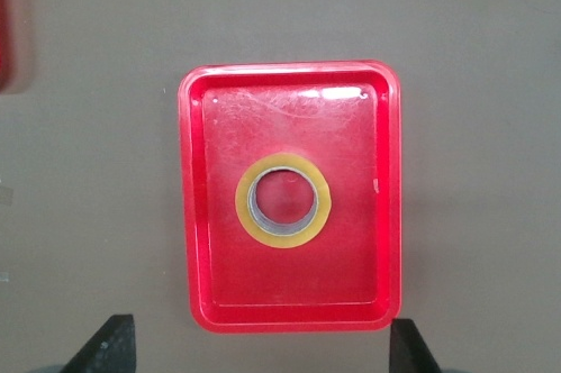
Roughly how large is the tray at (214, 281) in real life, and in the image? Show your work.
Actual size ≈ 33.2 cm
Edges: (288, 64), (297, 331)
Size in the image = √((297 - 288)² + (331 - 64)²) = 267 px
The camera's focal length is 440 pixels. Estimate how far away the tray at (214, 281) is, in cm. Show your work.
Distance from the camera = focal length · actual size / size in the image = 440 · 33.2 / 267 = 54.7 cm
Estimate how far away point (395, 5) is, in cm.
53.2
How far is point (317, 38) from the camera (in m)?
0.539
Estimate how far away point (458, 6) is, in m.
0.530
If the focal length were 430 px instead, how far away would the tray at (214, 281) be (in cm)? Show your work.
Distance from the camera = focal length · actual size / size in the image = 430 · 33.2 / 267 = 53.5 cm
